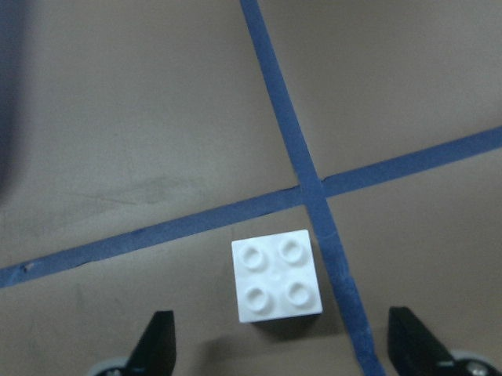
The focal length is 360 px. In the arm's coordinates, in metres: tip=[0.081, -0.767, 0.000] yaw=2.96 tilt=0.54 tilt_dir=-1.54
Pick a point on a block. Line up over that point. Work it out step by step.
Block: pixel (274, 270)
Spot straight below the gripper: (279, 319)
Offset right in the picture ≈ 0.001 m
Offset up in the picture ≈ 0.016 m
Picture right, in the arm's axes = (cos(yaw), sin(yaw)) = (cos(2.96), sin(2.96)) = (-0.984, 0.181)
Picture up, in the arm's axes = (-sin(yaw), cos(yaw)) = (-0.181, -0.984)
Move = offset right × picture right + offset up × picture up = 0.001 × (-0.984, 0.181) + 0.016 × (-0.181, -0.984) = (-0.004, -0.016) m
Goal = tip + move = (0.081, -0.767) + (-0.004, -0.016) = (0.077, -0.783) m
Length of the move = √((-0.004)² + (-0.016)²) = 0.016 m
Lined up already (within 0.02 m)? 0.016 < 0.02, so yes
